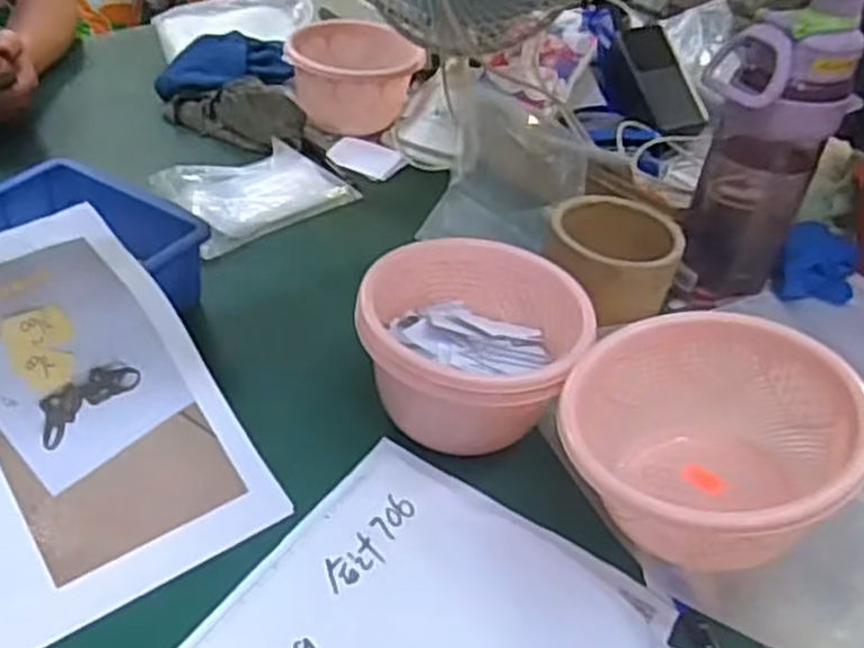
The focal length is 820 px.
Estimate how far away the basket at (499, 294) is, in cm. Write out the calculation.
Opposite edges: (356, 334), (596, 334)
Physical span ≈ 16.4 cm
Span in the image = 596 − 356 = 240 px
Depth = focal length × physical span / span in the image = 820 × 16.4 / 240 = 56.0 cm
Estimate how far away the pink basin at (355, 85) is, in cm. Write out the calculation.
Opposite edges: (286, 58), (426, 58)
Physical span ≈ 15.5 cm
Span in the image = 426 − 286 = 140 px
Depth = focal length × physical span / span in the image = 820 × 15.5 / 140 = 90.8 cm
